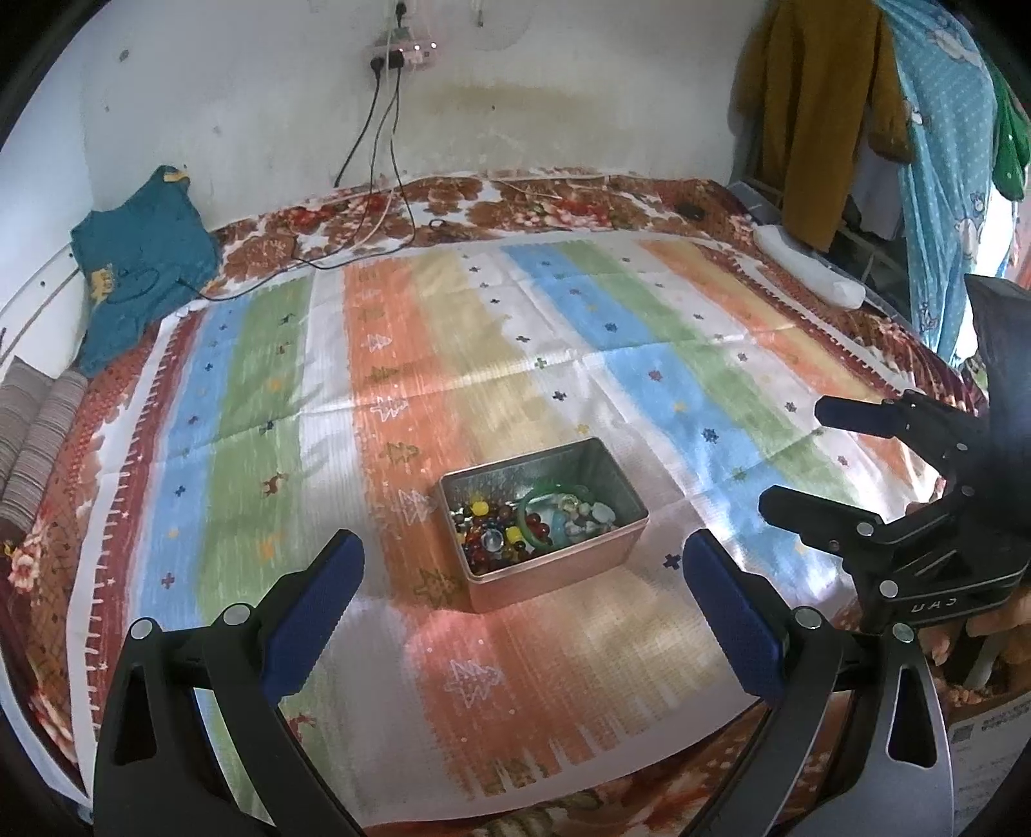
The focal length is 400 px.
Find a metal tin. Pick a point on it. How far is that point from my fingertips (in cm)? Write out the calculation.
Where the fingertips would meet: pixel (521, 527), depth ≈ 13.1 cm
Metal tin: pixel (581, 463), depth ≈ 35.0 cm
Forward = object depth - fingertip depth = 35.0 - 13.1 = 21.9 cm
Right of the fingertips ≈ 5.3 cm
Down from the fingertips ≈ 0.0 cm
Straight-line distance = √(forward² + right² + down²) = √(21.9² + 5.3² + 0.0²) = 22.5 cm
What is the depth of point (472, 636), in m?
0.267
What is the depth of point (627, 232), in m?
0.897
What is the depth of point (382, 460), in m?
0.377
